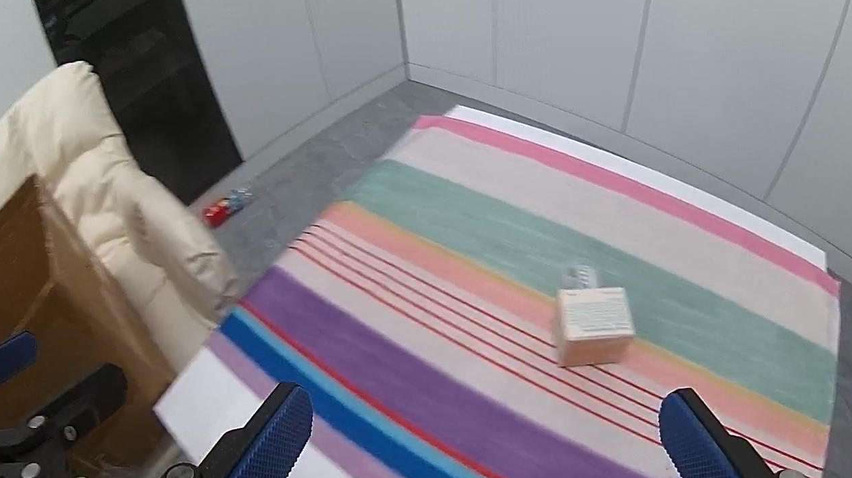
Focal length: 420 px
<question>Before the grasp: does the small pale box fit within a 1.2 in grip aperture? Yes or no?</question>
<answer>no</answer>
